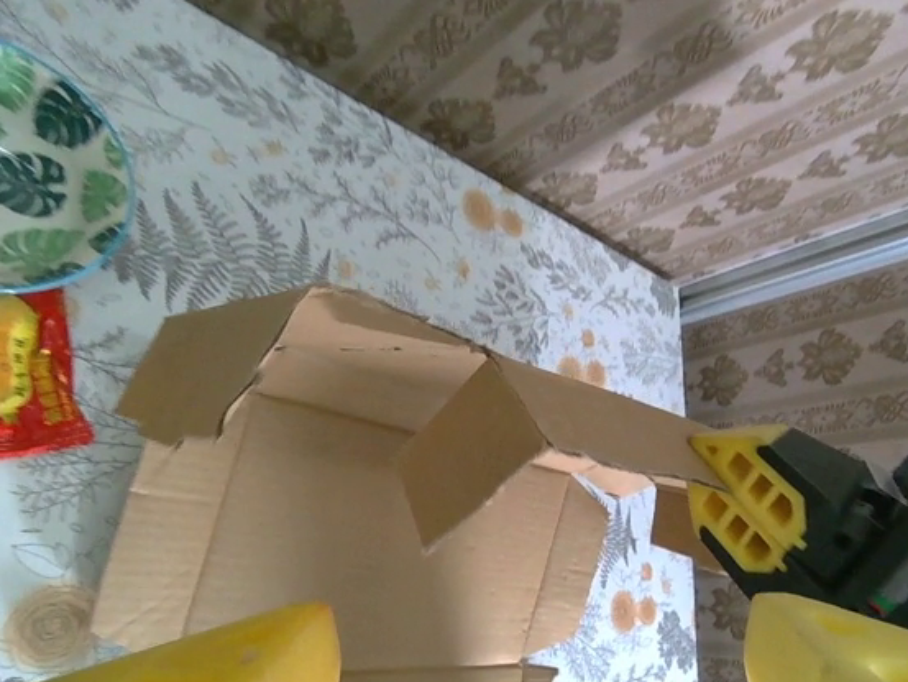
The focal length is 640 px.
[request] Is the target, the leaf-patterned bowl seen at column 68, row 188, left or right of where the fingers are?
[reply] Left
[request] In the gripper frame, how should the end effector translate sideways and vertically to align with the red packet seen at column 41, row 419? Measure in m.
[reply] 0.247 meters to the left, then 0.077 meters down
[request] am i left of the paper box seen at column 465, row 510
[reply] No
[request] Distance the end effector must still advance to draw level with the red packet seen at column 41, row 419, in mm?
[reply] 209 millimeters
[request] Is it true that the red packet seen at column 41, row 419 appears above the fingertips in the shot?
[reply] Yes
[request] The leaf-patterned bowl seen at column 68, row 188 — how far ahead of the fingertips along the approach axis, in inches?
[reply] 11.0 inches
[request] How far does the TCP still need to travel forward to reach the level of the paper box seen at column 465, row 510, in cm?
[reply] 9.4 centimeters
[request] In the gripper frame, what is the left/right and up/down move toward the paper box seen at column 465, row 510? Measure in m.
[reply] 0.023 meters to the left, then 0.047 meters down
